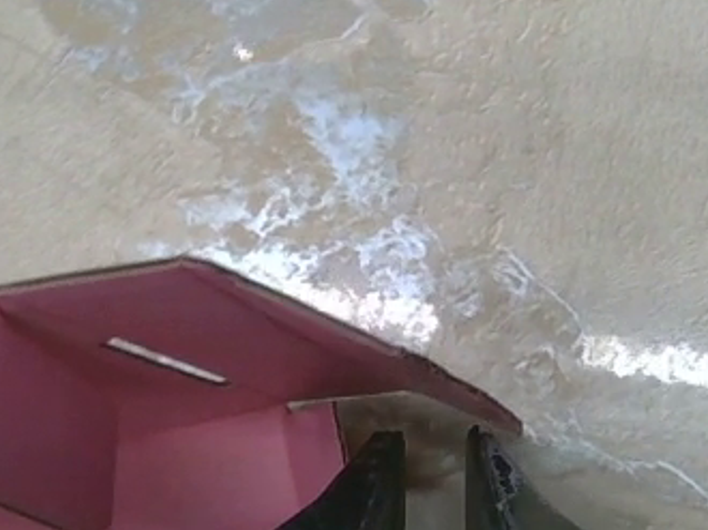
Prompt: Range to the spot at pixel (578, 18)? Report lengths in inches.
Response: Roughly 7 inches.

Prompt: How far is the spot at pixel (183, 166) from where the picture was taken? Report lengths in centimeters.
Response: Roughly 20 centimeters.

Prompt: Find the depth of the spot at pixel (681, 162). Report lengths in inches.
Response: Roughly 6 inches.

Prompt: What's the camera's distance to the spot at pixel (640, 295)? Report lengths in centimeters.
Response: Roughly 16 centimeters.

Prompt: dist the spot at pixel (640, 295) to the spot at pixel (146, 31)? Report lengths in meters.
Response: Roughly 0.13 meters.

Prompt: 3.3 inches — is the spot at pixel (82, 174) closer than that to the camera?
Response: Nope.

